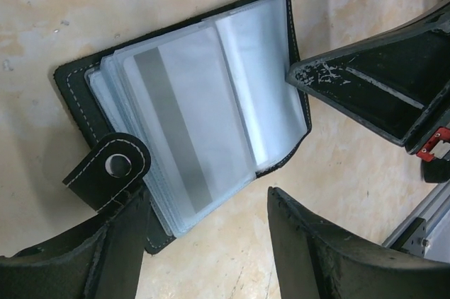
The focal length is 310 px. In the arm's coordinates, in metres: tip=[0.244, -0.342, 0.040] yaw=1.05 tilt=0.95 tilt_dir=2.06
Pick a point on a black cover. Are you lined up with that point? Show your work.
Black cover: at (95, 126)
Going straight down, the gripper lands at: (188, 188)
Error right in the image: about -0.046 m
Error up in the image: about 0.034 m
Image right, in the arm's axes = (cos(yaw), sin(yaw)) = (cos(1.05), sin(1.05)) = (0.498, 0.867)
Image up, in the arm's axes = (-sin(yaw), cos(yaw)) = (-0.867, 0.498)
Move = error right * image right + error up * image up = -0.046 * (0.498, 0.867) + 0.034 * (-0.867, 0.498) = (-0.052, -0.023) m
Target = tip + move = (0.244, -0.342) + (-0.052, -0.023) = (0.192, -0.365) m
Length of the move = sqrt((-0.052)^2 + (-0.023)^2) = 0.057 m
Lined up (within 0.02 m)? 0.057 >= 0.02, so no
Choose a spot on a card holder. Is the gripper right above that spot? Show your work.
Card holder: at (186, 88)
Going straight down, the gripper lands at: (188, 188)
Error right in the image: about -0.003 m
Error up in the image: about 0.053 m
Image right, in the arm's axes = (cos(yaw), sin(yaw)) = (cos(1.05), sin(1.05)) = (0.498, 0.867)
Image up, in the arm's axes = (-sin(yaw), cos(yaw)) = (-0.867, 0.498)
Move = error right * image right + error up * image up = -0.003 * (0.498, 0.867) + 0.053 * (-0.867, 0.498) = (-0.047, 0.024) m
Target = tip + move = (0.244, -0.342) + (-0.047, 0.024) = (0.197, -0.318) m
Length of the move = sqrt((-0.047)^2 + 0.024^2) = 0.053 m
Lined up (within 0.02 m)? 0.053 >= 0.02, so no
